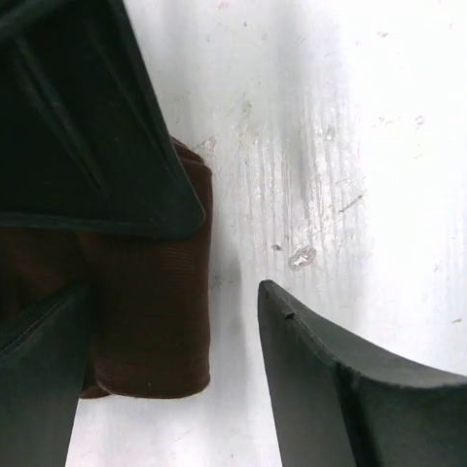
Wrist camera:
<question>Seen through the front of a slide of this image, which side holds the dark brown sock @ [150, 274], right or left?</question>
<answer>left</answer>
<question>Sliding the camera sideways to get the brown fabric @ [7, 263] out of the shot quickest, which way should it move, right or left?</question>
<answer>right</answer>
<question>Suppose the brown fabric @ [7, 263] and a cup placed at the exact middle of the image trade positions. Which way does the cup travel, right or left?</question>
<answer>left</answer>
